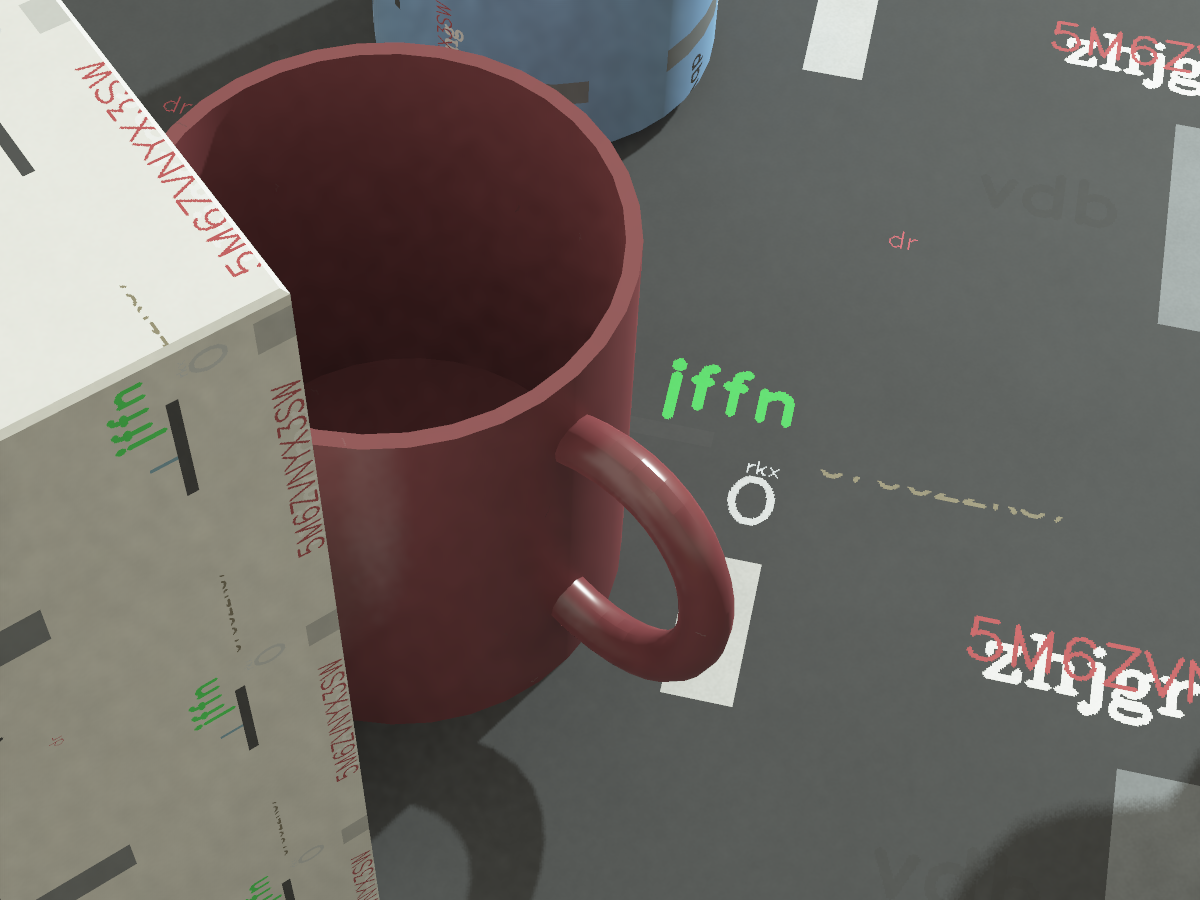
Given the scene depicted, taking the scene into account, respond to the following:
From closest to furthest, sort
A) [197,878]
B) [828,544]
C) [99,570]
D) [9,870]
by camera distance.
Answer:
1. [99,570]
2. [9,870]
3. [197,878]
4. [828,544]

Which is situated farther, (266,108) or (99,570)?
(266,108)

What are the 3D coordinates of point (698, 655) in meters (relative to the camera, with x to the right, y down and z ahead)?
(0.018, 0.037, 0.383)

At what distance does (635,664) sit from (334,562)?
0.209 ft

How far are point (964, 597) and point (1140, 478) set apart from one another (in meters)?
0.05

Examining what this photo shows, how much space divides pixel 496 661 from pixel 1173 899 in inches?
5.46

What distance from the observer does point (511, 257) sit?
43.5cm

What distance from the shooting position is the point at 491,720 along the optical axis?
16.90 inches

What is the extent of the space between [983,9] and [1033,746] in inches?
8.19

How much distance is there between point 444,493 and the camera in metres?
0.36

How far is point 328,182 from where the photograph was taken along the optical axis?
0.42m

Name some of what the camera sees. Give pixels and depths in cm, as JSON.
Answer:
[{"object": "mug", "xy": [448, 315], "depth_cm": 46.0}]

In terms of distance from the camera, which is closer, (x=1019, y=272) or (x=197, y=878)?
(x=197, y=878)

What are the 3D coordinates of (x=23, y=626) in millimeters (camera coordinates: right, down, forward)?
(-70, 21, 259)

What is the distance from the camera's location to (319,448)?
0.35 meters

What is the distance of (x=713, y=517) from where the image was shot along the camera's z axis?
458mm

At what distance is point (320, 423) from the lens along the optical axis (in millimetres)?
463

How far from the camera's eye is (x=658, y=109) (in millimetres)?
509
